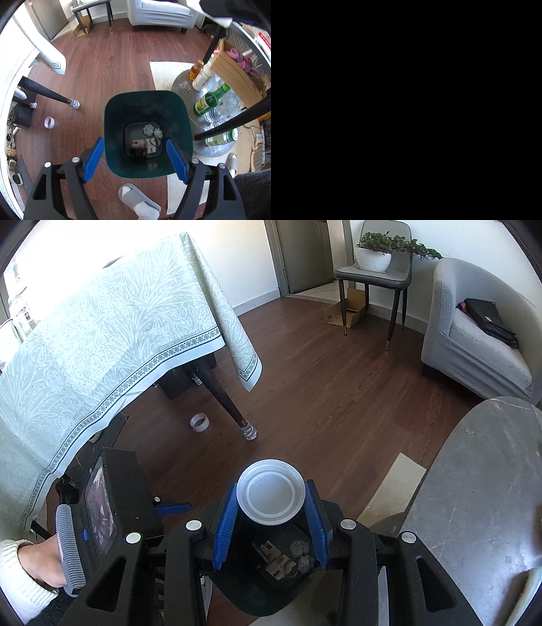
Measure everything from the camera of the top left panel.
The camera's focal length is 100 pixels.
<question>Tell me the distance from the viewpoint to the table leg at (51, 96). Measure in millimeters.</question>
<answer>approximately 372 millimeters</answer>
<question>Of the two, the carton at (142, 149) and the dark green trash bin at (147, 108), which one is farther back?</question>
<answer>the carton</answer>
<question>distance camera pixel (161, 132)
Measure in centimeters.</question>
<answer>approximately 47.9 centimeters</answer>
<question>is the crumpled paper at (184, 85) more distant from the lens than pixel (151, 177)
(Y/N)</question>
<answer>Y</answer>
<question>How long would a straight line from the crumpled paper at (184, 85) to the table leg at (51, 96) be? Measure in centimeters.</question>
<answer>approximately 64.3 centimeters</answer>
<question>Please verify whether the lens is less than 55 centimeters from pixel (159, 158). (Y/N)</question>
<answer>Y</answer>
